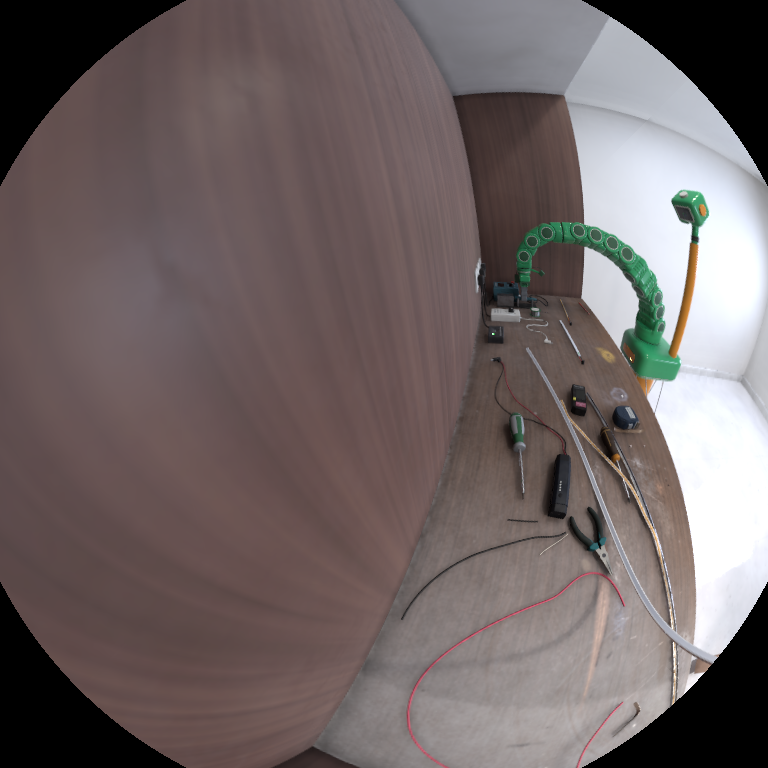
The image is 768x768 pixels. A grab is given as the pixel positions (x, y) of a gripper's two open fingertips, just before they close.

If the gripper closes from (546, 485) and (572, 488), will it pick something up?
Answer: Yes

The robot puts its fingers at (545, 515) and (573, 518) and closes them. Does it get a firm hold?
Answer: No

